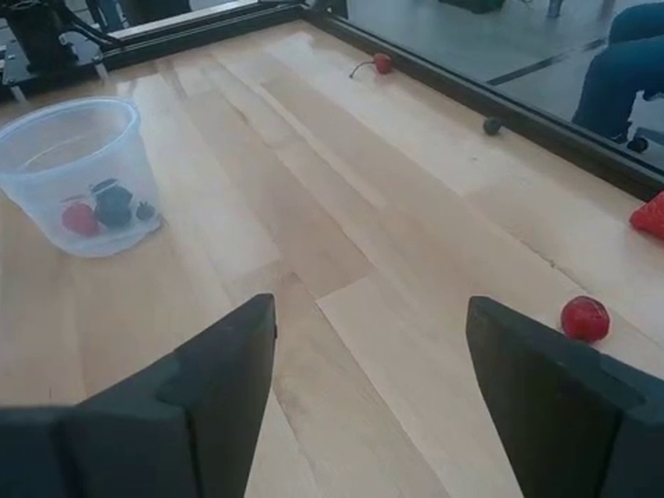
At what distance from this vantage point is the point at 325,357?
0.788 ft

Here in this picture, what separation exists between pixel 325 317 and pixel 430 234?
97mm

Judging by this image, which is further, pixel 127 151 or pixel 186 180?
pixel 186 180

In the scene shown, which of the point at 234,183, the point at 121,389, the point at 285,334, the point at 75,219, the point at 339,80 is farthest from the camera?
the point at 339,80

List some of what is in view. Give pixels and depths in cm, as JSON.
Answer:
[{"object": "red berry", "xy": [584, 317], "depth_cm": 23.1}]

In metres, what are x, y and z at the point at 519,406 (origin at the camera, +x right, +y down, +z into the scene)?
(0.035, 0.029, 0.082)

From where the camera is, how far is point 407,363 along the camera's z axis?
0.765 ft

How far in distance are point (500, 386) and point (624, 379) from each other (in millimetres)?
28

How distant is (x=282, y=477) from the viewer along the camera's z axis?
0.654ft

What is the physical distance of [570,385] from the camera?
6.8 cm

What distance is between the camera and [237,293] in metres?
0.283

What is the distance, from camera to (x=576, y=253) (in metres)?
0.278

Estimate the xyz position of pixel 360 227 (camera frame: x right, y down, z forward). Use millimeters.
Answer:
(20, -15, 317)

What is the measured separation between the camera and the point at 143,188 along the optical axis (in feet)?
1.058

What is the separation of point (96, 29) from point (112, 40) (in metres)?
0.024

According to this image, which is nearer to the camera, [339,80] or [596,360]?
[596,360]

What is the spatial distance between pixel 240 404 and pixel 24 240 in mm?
362

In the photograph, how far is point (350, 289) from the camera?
27.4cm
